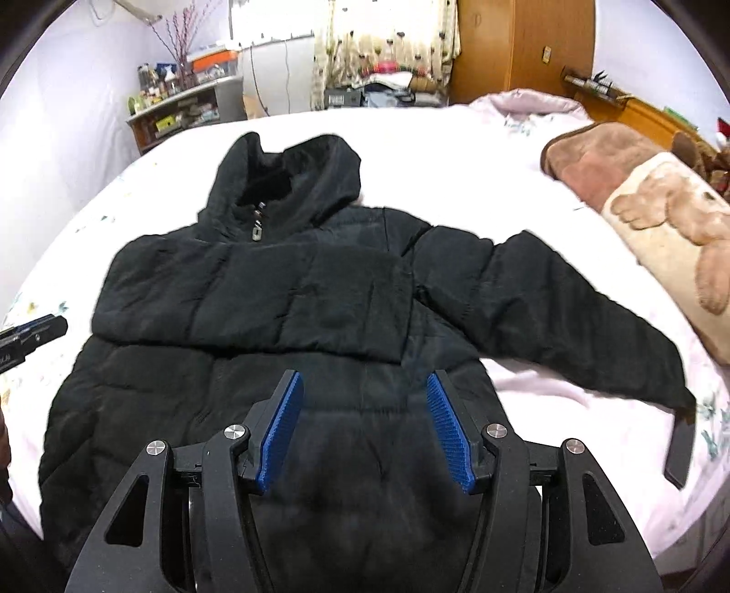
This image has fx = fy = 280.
What is the distance between the camera and the spot at pixel (434, 331)? -> 242 mm
is the spot at pixel (386, 371) nearer to camera compared to the spot at pixel (461, 465) -> no
Compared with the spot at pixel (352, 142), is the spot at pixel (282, 356) farther from the camera? -> no
